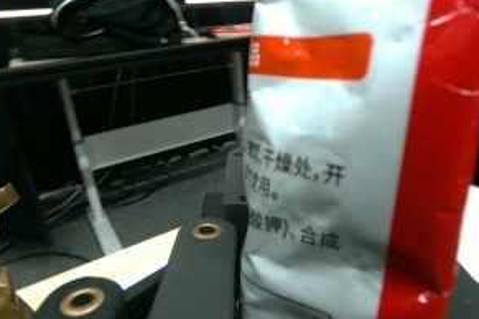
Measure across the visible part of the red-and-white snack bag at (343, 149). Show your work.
Actual size ≈ 3.9 cm
Opposite edges: (245, 144), (476, 158)
Size in the image = √((476 − 245)² + (158 − 144)²) = 231 px
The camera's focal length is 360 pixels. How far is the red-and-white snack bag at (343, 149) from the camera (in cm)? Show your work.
Depth = focal length × actual size / size in the image = 360 × 3.9 / 231 = 6.1 cm
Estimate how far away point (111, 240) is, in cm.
137.9
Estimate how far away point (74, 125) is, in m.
1.333
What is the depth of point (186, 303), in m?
0.063
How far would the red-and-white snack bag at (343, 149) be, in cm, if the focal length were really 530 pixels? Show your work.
Depth = focal length × actual size / size in the image = 530 × 3.9 / 231 = 8.9 cm
